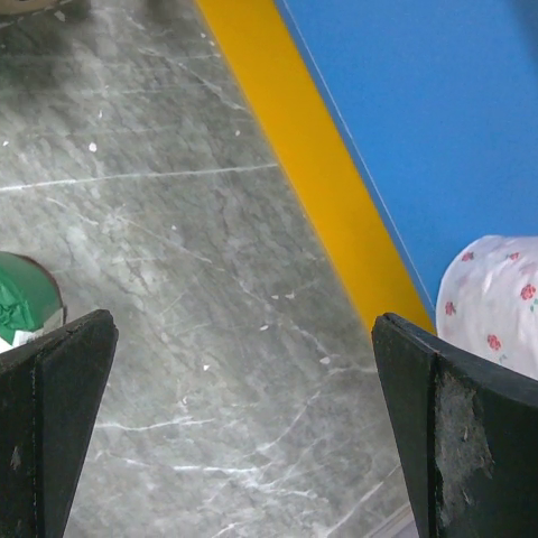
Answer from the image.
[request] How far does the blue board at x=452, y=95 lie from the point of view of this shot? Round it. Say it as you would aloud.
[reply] Thirty-one centimetres
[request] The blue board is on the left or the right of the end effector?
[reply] Right
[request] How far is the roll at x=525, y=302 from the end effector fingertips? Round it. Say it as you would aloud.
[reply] Eighteen centimetres
